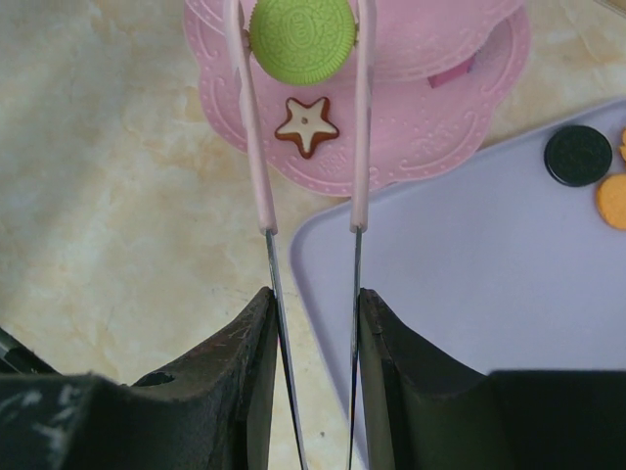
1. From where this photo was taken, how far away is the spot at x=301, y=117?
approximately 12.8 in
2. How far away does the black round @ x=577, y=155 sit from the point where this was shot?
approximately 11.9 in
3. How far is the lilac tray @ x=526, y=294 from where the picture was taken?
approximately 12.2 in
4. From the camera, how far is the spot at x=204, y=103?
approximately 12.9 in
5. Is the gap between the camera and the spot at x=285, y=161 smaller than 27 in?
yep
